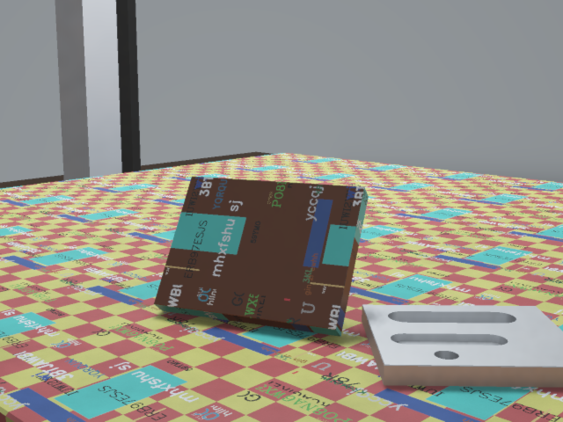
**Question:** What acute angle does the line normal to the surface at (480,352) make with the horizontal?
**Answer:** 90°

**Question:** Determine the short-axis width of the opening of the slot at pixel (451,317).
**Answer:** 2.7 cm

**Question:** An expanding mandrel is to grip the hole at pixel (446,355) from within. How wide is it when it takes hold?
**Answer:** 1.6 cm

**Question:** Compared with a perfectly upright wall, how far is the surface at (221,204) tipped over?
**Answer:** 36°

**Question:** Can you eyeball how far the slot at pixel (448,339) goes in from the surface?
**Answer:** 0.6 cm

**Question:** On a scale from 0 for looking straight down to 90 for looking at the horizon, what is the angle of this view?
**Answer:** 79°

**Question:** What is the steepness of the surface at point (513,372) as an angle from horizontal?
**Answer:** 90°

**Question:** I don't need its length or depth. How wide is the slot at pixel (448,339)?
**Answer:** 2.3 cm

